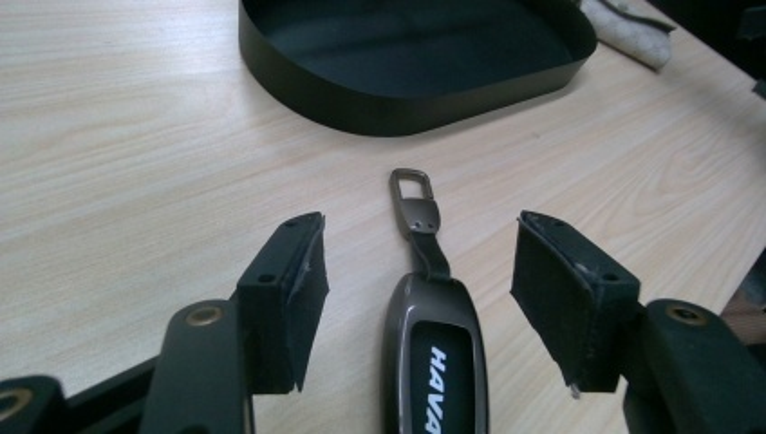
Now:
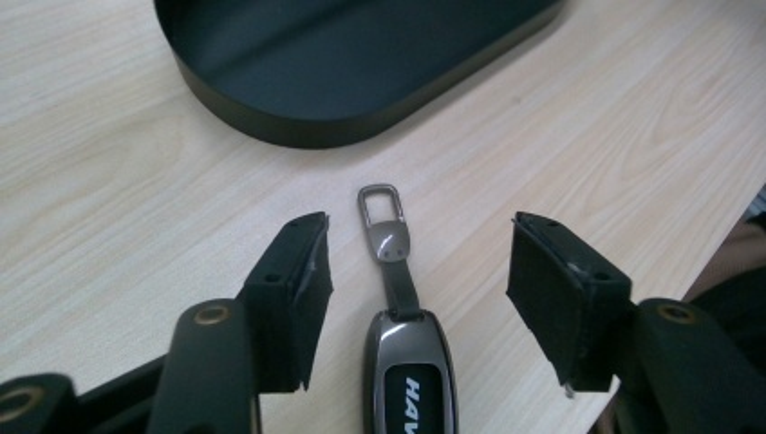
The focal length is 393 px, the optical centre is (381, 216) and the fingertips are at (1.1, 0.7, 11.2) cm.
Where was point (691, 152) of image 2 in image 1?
[694, 206]
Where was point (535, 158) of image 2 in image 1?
[555, 182]
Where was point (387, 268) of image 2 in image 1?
[417, 239]
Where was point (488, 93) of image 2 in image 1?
[510, 125]
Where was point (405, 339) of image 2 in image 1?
[435, 299]
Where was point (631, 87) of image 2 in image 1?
[634, 147]
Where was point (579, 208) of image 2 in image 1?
[598, 230]
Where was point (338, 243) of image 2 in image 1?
[365, 215]
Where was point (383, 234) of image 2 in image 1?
[415, 208]
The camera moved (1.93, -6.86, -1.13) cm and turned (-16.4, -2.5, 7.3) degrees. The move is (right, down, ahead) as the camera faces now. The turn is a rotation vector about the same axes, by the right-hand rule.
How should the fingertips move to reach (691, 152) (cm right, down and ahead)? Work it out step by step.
In image 1: (694, 206)
Lens distortion: small
With the camera's turn undone = (694, 206) rotated by (16.4, 2.5, -7.3) degrees = (734, 40)
Parallax in y = 40 − 152 = -112 px
Pixels from centre = 40 − 216 = -176 px
Depth = (focal length × move down − pixels from centre × move ahead) ÷ parallax = (393 × (-6.86) − (-176) × (-1.13)) ÷ (-112) = (-2695.98 − 198.88) ÷ (-112) = -2894.86 ÷ (-112) = 25.8 cm
Right of the camera ≈ 20.6 cm
Down from the camera ≈ -4.2 cm
From the fingertips = (right, down, depth) − fingertips = (20.6, -4.2, 25.8) − (1.1, 0.7, 11.2) = (19.5, -4.9, 14.6) cm
If I closed now, would that point be between the fingertips? no
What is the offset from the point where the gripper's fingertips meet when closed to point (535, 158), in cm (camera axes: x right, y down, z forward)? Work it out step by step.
In image 1: (555, 182)
Lens distortion: small
With the camera's turn undone = (555, 182) rotated by (16.4, 2.5, -7.3) degrees = (577, 34)
Parallax in y = 34 − 158 = -124 px
Pixels from centre = 34 − 216 = -182 px
Depth = (focal length × move down − pixels from centre × move ahead) ÷ parallax = (393 × (-6.86) − (-182) × (-1.13)) ÷ (-124) = (-2695.98 − 205.66) ÷ (-124) = -2901.64 ÷ (-124) = 23.4 cm
Right of the camera = (x − centre x) × depth ÷ focal length = (535 − 381) × 23.4 ÷ 393 = 9.2 cm
Down from the camera = (y − centre y) × depth ÷ focal length = (158 − 216) × 23.4 ÷ 393 = -3.5 cm
From the fingertips = (right, down, depth) − fingertips = (9.2, -3.5, 23.4) − (1.1, 0.7, 11.2) = (8.1, -4.2, 12.2) cm
If I closed now, would that point be between the fingertips? no
